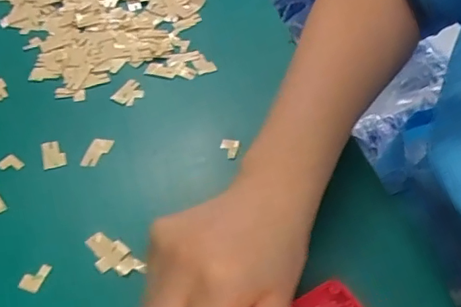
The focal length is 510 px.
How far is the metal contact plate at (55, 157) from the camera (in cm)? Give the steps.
Endpoints: (51, 141), (55, 168)
True size ≈ 2.1 cm
Apparent size = √((55 - 51)² + (168 - 141)²) = 27 px
Depth = focal length × true size / apparent size = 510 × 2.1 / 27 = 39.7 cm
